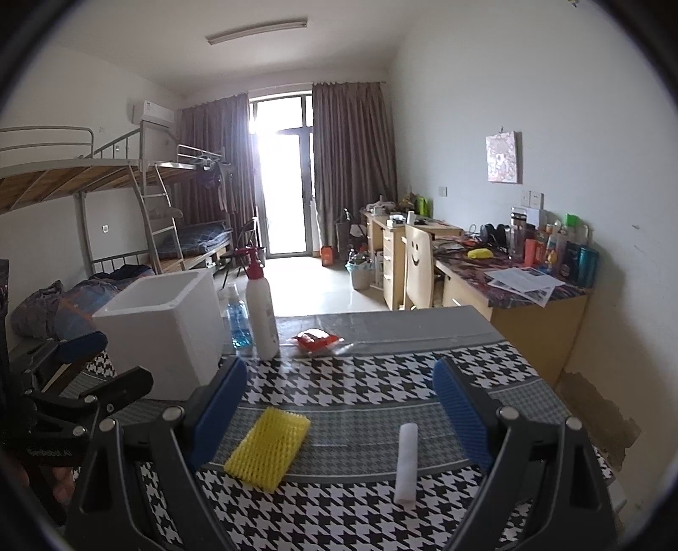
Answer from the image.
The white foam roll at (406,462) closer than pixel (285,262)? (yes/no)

Yes.

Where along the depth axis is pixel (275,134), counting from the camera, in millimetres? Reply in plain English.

The range from the camera to pixel (275,134) is 3408 millimetres.

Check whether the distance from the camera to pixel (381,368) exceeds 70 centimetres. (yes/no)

No.

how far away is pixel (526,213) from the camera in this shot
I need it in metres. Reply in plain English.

Along the camera's viewing axis, pixel (526,213) is 0.893 metres out.

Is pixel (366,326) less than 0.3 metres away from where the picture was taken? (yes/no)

No.

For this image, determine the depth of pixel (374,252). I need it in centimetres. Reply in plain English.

Looking through the camera, pixel (374,252) is about 270.4 centimetres away.

